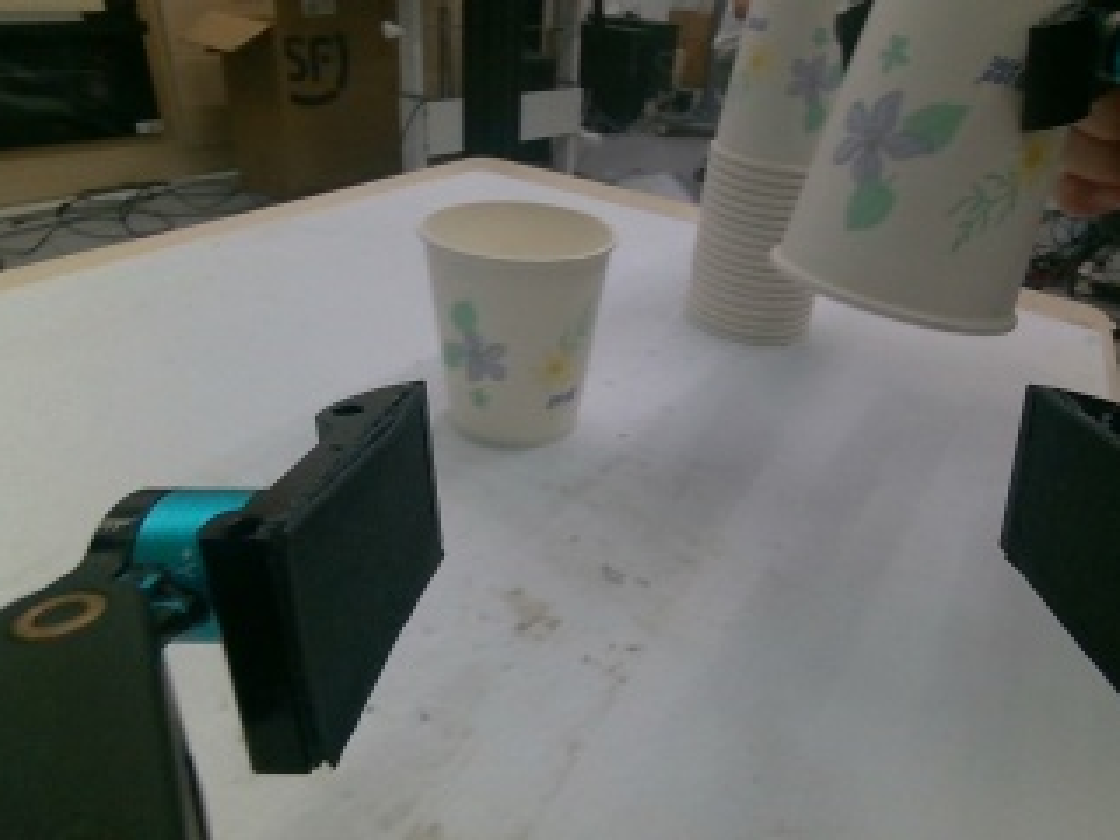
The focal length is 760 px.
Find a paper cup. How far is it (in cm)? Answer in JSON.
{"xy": [908, 236], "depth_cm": 18.8}
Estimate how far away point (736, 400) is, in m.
0.358
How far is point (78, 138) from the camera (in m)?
2.218
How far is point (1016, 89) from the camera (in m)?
0.174
